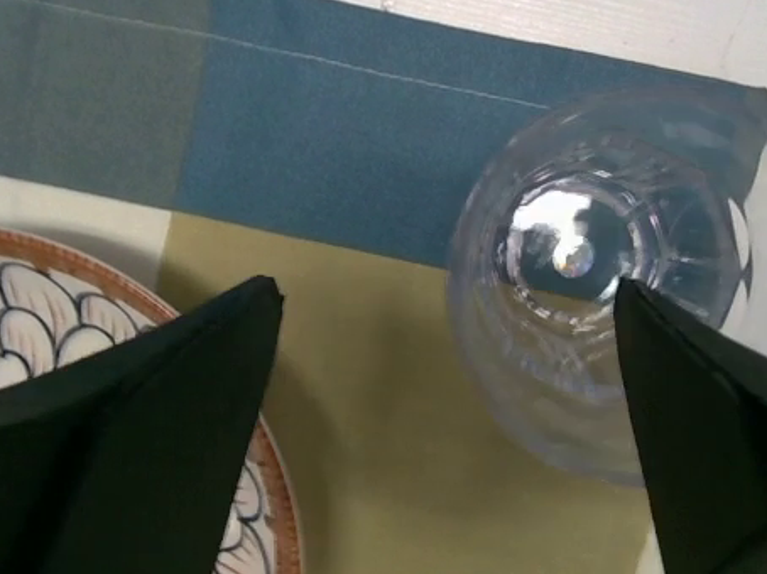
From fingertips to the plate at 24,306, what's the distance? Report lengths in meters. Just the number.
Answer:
0.146
